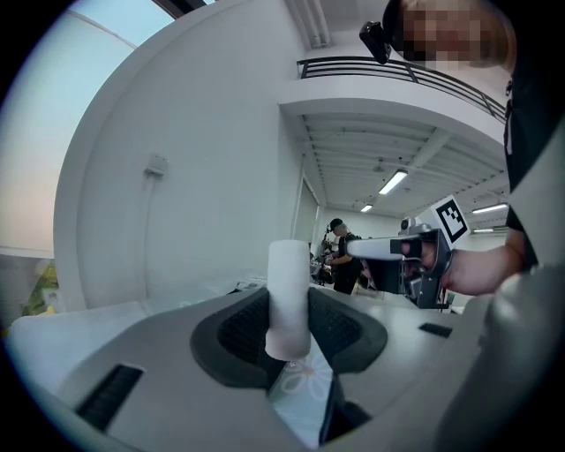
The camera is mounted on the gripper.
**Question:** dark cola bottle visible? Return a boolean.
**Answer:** false

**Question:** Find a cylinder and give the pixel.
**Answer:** (289,296)

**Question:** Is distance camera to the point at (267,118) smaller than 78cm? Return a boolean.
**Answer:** false

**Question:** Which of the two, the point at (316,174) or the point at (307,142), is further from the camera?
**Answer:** point at (316,174)

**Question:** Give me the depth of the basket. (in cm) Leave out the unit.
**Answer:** not in this picture

